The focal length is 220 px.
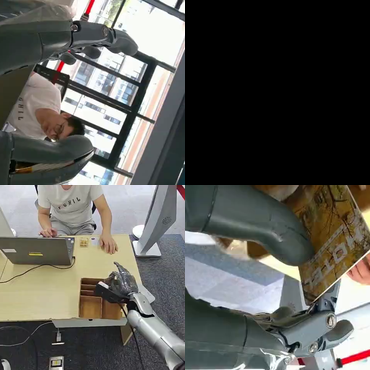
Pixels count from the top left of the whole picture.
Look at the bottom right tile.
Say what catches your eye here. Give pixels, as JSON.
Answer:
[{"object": "yellow-brown patterned card", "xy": [332, 238]}]

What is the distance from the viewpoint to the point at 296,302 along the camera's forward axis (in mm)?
1381

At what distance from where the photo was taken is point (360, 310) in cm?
326.7

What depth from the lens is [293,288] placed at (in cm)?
142.9

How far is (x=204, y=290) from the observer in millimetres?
2133

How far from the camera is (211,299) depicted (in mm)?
2328

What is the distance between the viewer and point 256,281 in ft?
6.842

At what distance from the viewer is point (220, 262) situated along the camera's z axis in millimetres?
1748

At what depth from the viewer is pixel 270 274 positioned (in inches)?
78.78
